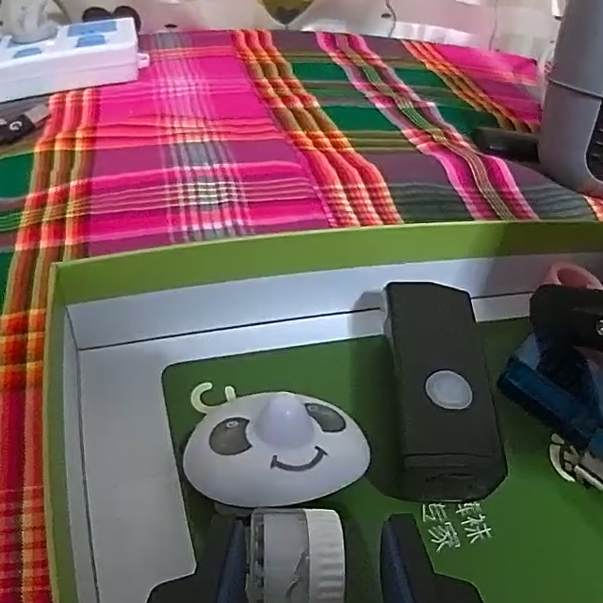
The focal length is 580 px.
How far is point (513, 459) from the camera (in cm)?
16.1
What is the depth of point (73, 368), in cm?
15.3
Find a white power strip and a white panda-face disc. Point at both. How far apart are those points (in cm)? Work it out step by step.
White power strip: at (80, 55), depth ≈ 28.8 cm
White panda-face disc: at (263, 450), depth ≈ 12.8 cm
Difference across the image ≈ 24.5 cm
Depth difference = 28.8 - 12.8 = 16.0 cm
Total distance = √(difference across the image² + depth difference²) = √(24.5² + 16.0²) = 29.3 cm
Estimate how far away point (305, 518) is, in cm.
11.6
